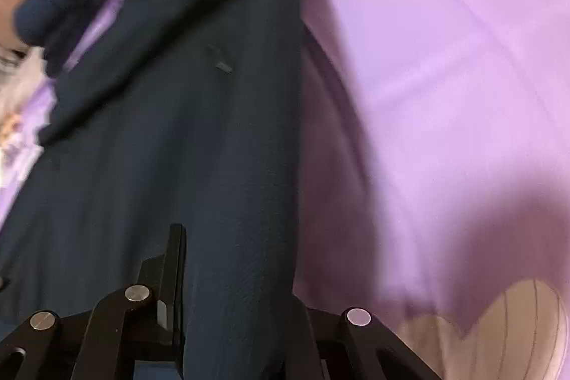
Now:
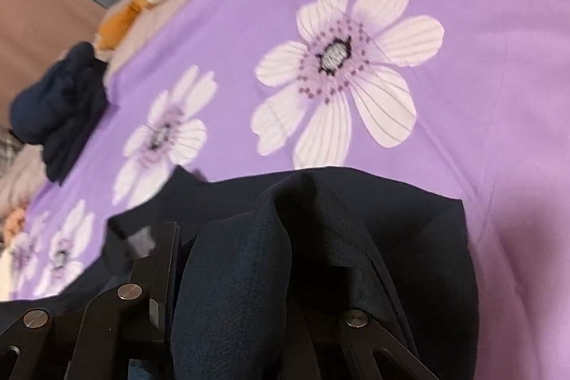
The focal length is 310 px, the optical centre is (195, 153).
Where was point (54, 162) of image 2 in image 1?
[52, 58]
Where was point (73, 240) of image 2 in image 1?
hidden
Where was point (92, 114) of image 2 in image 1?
[91, 8]
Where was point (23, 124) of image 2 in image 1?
[27, 25]
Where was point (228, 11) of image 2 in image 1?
out of view
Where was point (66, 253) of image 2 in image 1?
hidden
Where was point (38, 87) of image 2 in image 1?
out of view
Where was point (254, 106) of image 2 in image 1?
out of view
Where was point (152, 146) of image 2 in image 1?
hidden
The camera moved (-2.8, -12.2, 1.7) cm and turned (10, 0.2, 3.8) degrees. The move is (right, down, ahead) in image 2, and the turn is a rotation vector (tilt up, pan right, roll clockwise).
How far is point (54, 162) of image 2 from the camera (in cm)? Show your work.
Match in image 1: (52, 58)
Lens distortion: too large to triangulate
Estimated depth ≈ 76.0 cm
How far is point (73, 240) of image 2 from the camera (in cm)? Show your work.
Match in image 1: hidden, so can't triangulate
Estimated depth ≈ 54.5 cm
